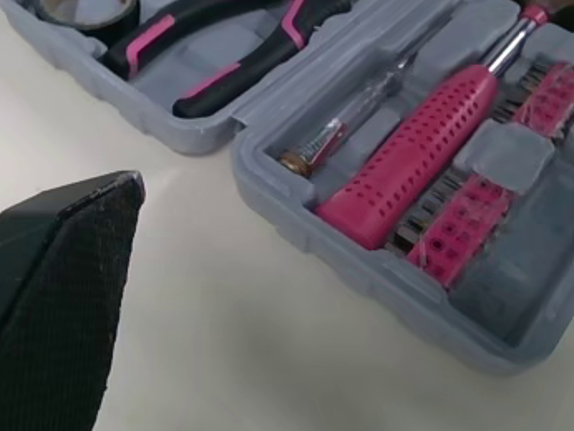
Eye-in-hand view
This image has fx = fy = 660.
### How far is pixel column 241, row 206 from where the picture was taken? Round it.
9 inches.

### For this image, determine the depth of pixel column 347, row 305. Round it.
8 inches.

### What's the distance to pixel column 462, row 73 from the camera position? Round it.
10 inches.

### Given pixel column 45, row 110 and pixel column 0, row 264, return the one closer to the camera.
Pixel column 0, row 264.

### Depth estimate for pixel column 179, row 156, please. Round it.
9 inches.

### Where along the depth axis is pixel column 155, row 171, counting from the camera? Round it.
9 inches.

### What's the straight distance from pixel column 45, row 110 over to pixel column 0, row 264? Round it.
8 inches.

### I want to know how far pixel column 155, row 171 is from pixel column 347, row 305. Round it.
3 inches.

